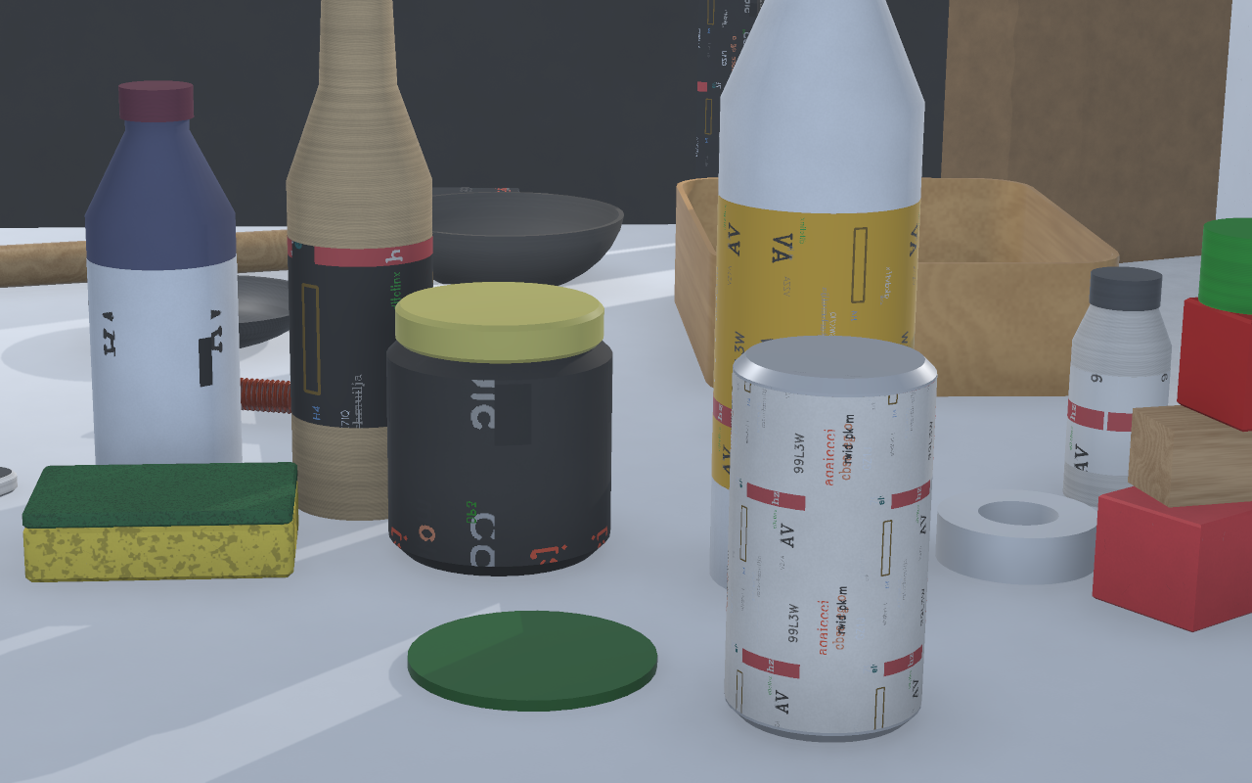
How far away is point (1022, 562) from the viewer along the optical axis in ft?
3.069

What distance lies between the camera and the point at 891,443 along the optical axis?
0.759 meters

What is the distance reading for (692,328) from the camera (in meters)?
1.308

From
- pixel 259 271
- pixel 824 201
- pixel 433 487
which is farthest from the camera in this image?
pixel 259 271

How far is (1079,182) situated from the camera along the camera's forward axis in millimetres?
5682

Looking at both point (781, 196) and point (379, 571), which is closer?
point (781, 196)

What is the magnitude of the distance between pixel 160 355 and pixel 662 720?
30.1cm

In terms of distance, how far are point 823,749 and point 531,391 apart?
8.05 inches

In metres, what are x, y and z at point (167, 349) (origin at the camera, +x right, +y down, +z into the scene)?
(-0.187, -0.017, 0.987)

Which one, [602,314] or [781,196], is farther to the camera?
[602,314]

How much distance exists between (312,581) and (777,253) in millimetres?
220

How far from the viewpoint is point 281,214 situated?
1.672 metres

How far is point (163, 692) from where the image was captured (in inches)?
32.24

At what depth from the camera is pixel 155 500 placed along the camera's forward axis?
0.934 m

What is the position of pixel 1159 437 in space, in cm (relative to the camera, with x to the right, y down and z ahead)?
(19.9, 1.7, 90.2)

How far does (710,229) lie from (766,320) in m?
0.550

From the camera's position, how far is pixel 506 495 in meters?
0.924
